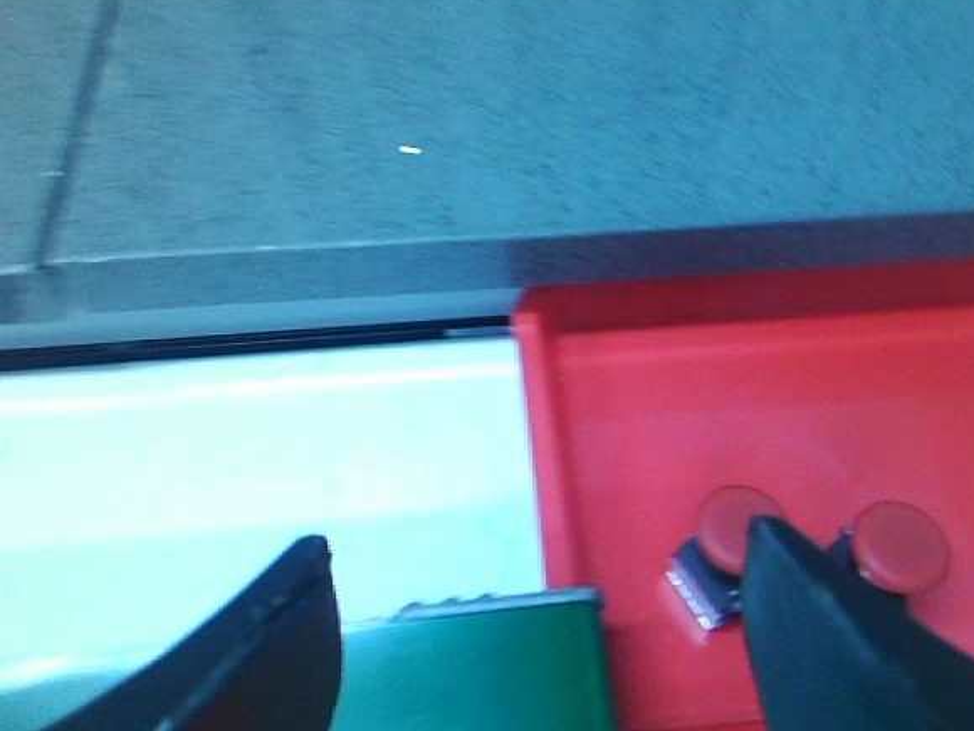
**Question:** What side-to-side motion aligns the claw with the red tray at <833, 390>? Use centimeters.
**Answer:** About 16.0cm to the right.

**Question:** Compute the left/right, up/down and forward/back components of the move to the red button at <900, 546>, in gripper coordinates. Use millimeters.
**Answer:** The gripper should go 141mm to the right, 111mm down and 185mm forward.

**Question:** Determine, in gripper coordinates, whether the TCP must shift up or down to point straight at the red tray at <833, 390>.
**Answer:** In the tool frame, pointing straight at the red tray at <833, 390> requires the gripper to move down.

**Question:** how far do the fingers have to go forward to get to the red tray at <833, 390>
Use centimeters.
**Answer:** 32.4cm or so.

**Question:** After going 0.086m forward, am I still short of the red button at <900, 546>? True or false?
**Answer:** True.

